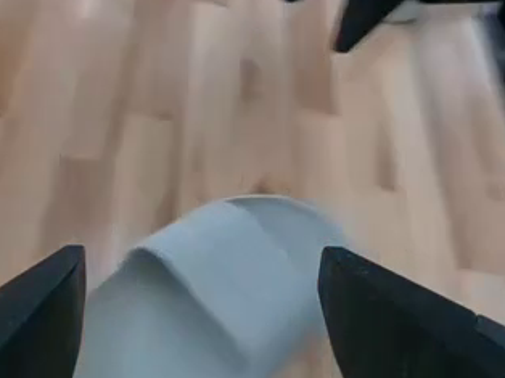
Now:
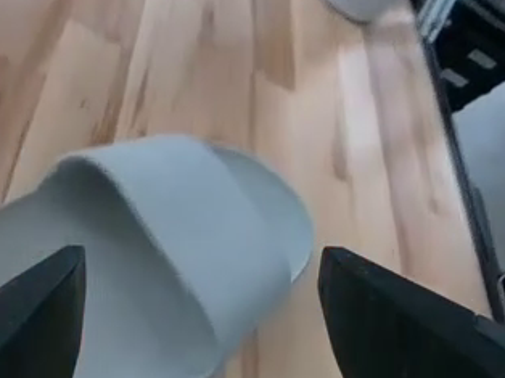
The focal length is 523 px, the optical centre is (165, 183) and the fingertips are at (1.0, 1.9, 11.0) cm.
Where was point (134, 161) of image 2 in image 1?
[180, 239]
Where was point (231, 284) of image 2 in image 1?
[262, 320]
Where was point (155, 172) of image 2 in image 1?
[196, 244]
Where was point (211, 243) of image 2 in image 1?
[245, 293]
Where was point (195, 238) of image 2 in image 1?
[231, 292]
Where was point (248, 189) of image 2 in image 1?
[278, 233]
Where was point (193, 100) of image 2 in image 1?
[242, 152]
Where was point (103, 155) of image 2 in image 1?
[157, 240]
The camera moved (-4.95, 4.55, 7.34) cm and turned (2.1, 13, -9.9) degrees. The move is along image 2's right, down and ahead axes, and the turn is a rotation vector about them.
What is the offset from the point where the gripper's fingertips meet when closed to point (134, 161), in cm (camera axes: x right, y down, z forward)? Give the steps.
Same point in image 1: (180, 239)
Lens distortion: small
With the camera's turn undone = (180, 239) rotated by (-2.1, -13, 9.9) degrees = (48, 251)
Shift in y = 251 - 161 = 90 px
Pixels from centre = 251 - 183 = 68 px
Depth = (focal length · move down - pixels from centre · move ahead) / shift = (523 · 4.55 - 68 · 7.34) / 90 = (2379.65 - 499.12) / 90 = 1880.53 / 90 = 20.9 cm
Right of the camera = (x - centre x) · depth / focal length = (134 - 165) · 20.9 / 523 = -1.2 cm
Down from the camera = (y - centre y) · depth / focal length = (161 - 183) · 20.9 / 523 = -0.9 cm
Offset = (right, down, depth) - fingertips = (-1.2, -0.9, 20.9) - (1.0, 1.9, 11.0) = (-2.2, -2.8, 9.9) cm
Between the fingers? no
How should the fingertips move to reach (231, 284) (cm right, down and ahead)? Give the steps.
Same point in image 1: (262, 320)
Lens distortion: small
With the camera's turn undone = (262, 320) rotated by (-2.1, -13, 9.9) degrees = (117, 344)
Shift in x = 117 - 231 = -114 px
Pixels from centre = 117 - 165 = -48 px
Depth = (focal length · move right - pixels from centre · move ahead) / shift = (523 · (-4.95) - (-48) · 7.34) / (-114) = (-2588.85 - (-352.32)) / (-114) = -2236.53 / (-114) = 19.6 cm
Right of the camera = (x - centre x) · depth / focal length = (231 - 165) · 19.6 / 523 = 2.5 cm
Down from the camera = (y - centre y) · depth / focal length = (284 - 183) · 19.6 / 523 = 3.8 cm
Offset = (right, down, depth) - fingertips = (2.5, 3.8, 19.6) - (1.0, 1.9, 11.0) = (1.5, 1.9, 8.6) cm
Between the fingers? no
